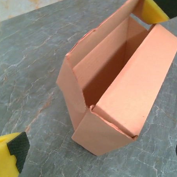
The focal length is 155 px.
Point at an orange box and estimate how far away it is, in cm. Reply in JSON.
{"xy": [114, 87], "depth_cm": 12.6}
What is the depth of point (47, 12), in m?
0.391
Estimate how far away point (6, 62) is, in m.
0.274
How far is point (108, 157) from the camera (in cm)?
19.2
